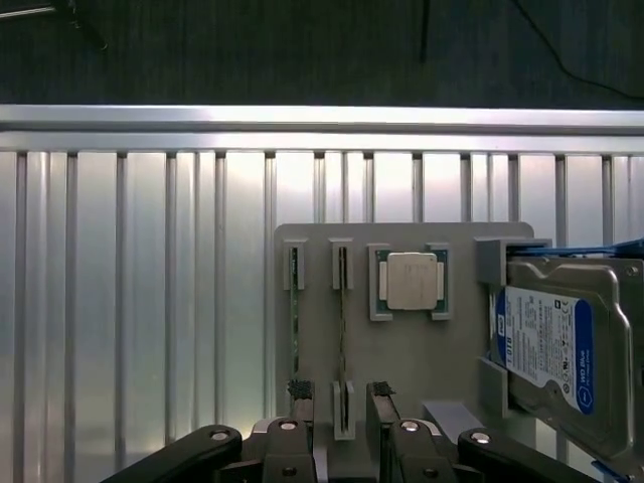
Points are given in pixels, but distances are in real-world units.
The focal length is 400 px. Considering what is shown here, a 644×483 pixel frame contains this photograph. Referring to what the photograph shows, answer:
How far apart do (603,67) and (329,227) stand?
1384 mm

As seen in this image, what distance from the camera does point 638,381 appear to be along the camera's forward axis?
0.170 meters

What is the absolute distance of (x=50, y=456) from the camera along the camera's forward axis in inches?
12.24

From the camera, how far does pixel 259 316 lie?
0.317 meters

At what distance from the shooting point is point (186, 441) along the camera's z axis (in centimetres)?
9.5

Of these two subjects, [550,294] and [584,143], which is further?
[584,143]

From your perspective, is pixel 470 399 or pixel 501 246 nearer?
pixel 501 246

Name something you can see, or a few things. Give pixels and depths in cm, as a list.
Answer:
- grey tray [403,352]: 31.0 cm

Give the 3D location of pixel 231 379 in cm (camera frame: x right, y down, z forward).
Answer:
(-7.1, 10.7, 31.6)

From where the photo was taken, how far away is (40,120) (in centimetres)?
31.3

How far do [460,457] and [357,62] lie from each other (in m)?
1.248

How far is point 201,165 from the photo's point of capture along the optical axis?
31.9cm

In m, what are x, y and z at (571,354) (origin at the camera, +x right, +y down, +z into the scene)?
(0.135, 0.059, 0.212)

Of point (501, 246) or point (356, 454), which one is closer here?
point (501, 246)

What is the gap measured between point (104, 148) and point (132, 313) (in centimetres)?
13.5

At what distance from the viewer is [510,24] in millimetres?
1221

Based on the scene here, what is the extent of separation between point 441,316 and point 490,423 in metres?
0.098

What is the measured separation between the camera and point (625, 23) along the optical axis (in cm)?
124.1
